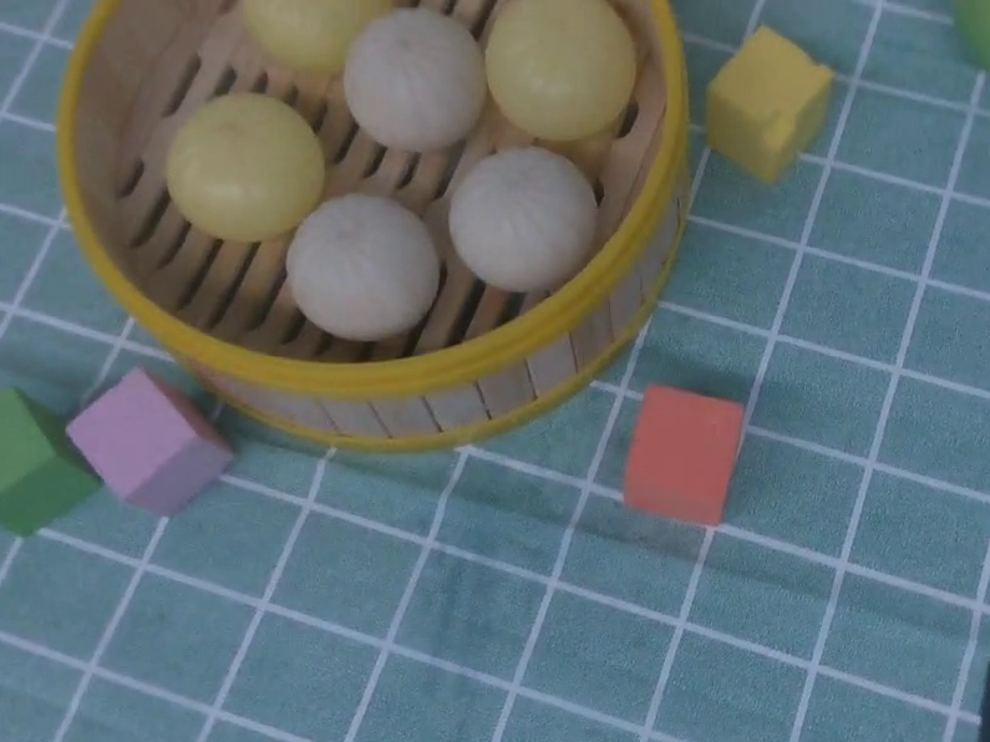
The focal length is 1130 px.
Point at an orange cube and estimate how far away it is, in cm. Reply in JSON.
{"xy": [691, 425], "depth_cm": 39.3}
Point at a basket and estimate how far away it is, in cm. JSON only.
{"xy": [431, 387], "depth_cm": 38.2}
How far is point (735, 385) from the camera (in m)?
0.437
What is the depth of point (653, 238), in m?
0.403
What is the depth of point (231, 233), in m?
0.407
